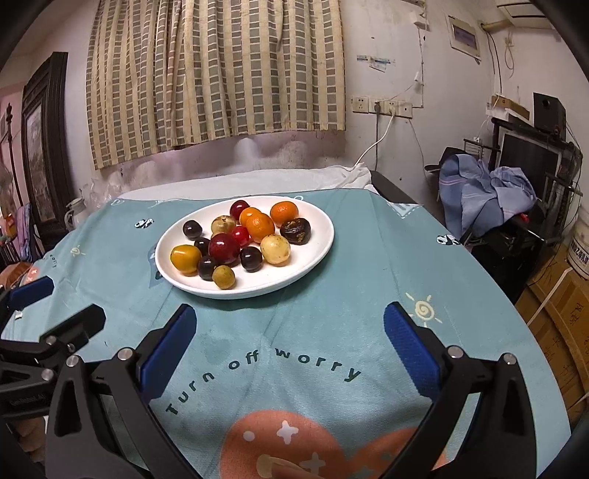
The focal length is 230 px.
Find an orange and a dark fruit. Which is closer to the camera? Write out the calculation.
Orange: at (260, 225), depth ≈ 31.4 cm
Dark fruit: at (250, 257), depth ≈ 27.1 cm
Depths: 27.1 < 31.4
Closer: dark fruit
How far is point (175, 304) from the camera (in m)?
0.237
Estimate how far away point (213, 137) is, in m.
0.906
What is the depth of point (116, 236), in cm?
38.9
